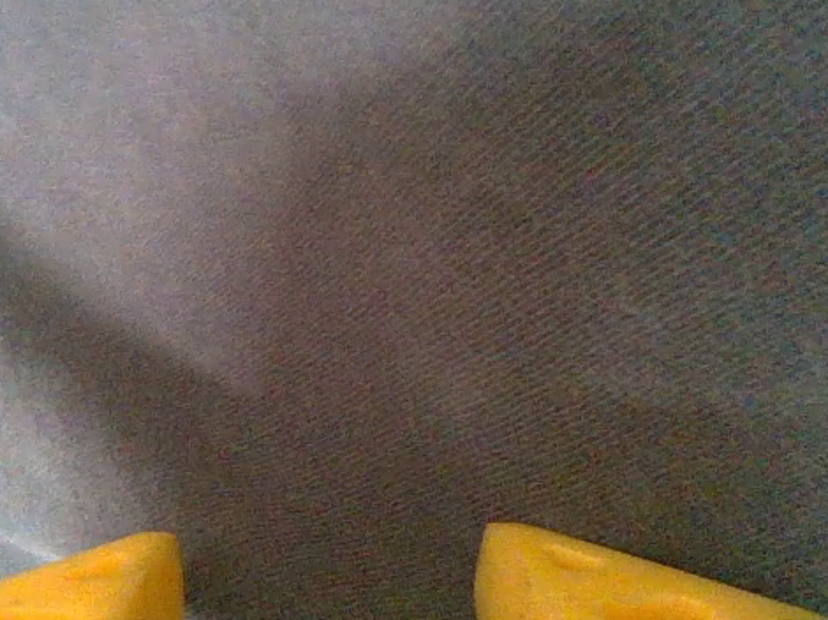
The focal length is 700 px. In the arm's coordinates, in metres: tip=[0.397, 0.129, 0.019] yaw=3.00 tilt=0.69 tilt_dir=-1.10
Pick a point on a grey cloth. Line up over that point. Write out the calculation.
Grey cloth: pixel (310, 228)
Spot straight below the gripper: (344, 559)
Error right in the picture ≈ -0.005 m
Error up in the picture ≈ 0.048 m
Picture right, in the arm's axes = (cos(yaw), sin(yaw)) = (cos(3.00), sin(3.00)) = (-0.990, 0.141)
Picture up, in the arm's axes = (-sin(yaw), cos(yaw)) = (-0.141, -0.990)
Move = error right × picture right + error up × picture up = -0.005 × (-0.990, 0.141) + 0.048 × (-0.141, -0.990) = (-0.002, -0.048) m
New position = tip + move = (0.397, 0.129) + (-0.002, -0.048) = (0.395, 0.081) m
Length of the move = √((-0.002)² + (-0.048)²) = 0.048 m
Lined up before the move (within 0.02 m)? 0.048 ≥ 0.02, so no
